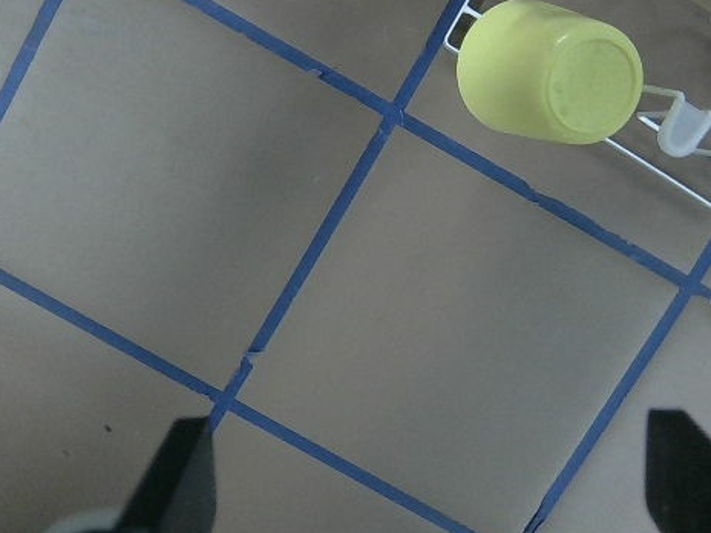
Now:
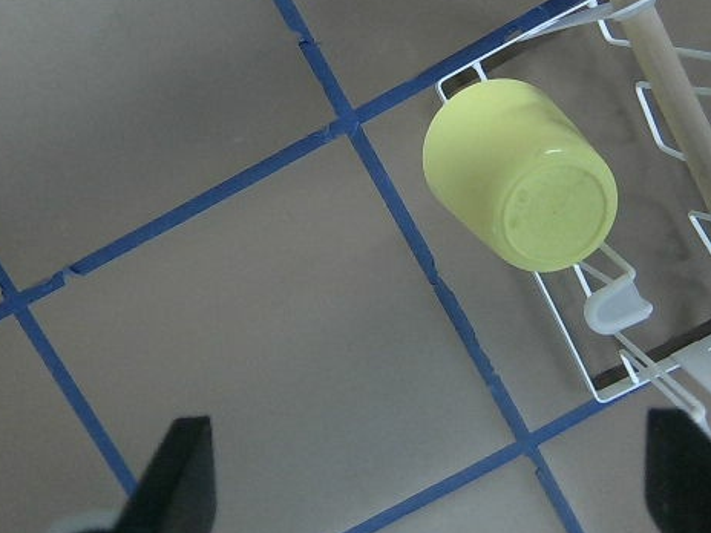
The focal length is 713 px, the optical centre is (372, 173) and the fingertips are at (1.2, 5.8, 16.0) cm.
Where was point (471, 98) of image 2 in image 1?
[477, 37]
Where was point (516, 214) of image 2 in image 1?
[562, 103]
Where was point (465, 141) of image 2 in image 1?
[491, 72]
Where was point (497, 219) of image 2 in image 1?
[550, 117]
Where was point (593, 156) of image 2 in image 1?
[595, 25]
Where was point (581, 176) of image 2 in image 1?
[595, 45]
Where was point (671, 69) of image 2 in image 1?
out of view
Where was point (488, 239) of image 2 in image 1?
[553, 137]
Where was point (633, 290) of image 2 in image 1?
[690, 107]
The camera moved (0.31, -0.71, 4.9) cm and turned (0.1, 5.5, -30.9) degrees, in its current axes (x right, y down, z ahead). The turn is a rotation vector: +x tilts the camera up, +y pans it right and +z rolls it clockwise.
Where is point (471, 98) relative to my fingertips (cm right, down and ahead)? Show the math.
In image 1: (477, 37)
Lens distortion: small
Without the rotation = (477, 37) rotated by (-0.1, -5.5, 30.9) degrees = (465, 94)
Parallax in x = 465 − 471 = -6 px, too small to triangulate
Depth by eye ≈ 34.2 cm
Right of the camera = (x − centre x) × depth / focal length = (471 − 372) × 34.2 / 713 = 4.7 cm
Down from the camera = (y − centre y) × depth / focal length = (98 − 173) × 34.2 / 713 = -3.6 cm
From the fingertips = (right, down, depth) − fingertips = (4.7, -3.6, 34.2) − (1.2, 5.8, 16.0) = (3.5, -9.4, 18.2) cm
If I closed now, would that point be between the fingertips? no
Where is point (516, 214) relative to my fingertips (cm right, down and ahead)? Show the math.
In image 1: (562, 103)
Lens distortion: small
Without the rotation = (562, 103) rotated by (-0.1, -5.5, 30.9) degrees = (502, 193)
Parallax in y = 193 − 214 = -21 px
Pixels from centre = 193 − 173 = 20 px
Depth = (focal length × move down − pixels from centre × move ahead) / parallax = (713 × (-0.71) − 20 × 4.9) / (-21) = (-506.23 − 98) / (-21) = -604.23 / (-21) = 28.8 cm
Right of the camera = (x − centre x) × depth / focal length = (516 − 372) × 28.8 / 713 = 5.8 cm
Down from the camera = (y − centre y) × depth / focal length = (214 − 173) × 28.8 / 713 = 1.7 cm
From the fingertips = (right, down, depth) − fingertips = (5.8, 1.7, 28.8) − (1.2, 5.8, 16.0) = (4.6, -4.1, 12.8) cm
If I closed now, would that point be between the fingertips? no
